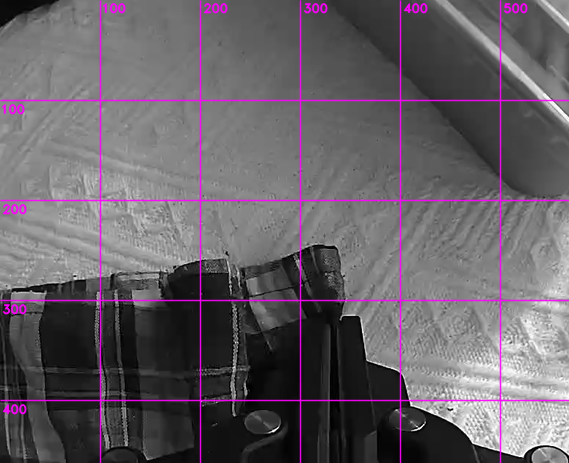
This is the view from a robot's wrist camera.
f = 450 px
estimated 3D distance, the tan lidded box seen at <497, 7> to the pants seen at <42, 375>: 167 mm
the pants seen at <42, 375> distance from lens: 115 mm
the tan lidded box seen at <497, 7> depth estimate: 105 mm
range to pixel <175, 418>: 114 mm
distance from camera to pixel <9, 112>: 156 mm
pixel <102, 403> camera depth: 114 mm
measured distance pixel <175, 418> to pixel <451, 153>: 124 mm
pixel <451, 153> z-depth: 151 mm
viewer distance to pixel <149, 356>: 117 mm
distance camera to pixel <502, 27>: 104 mm
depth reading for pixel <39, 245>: 140 mm
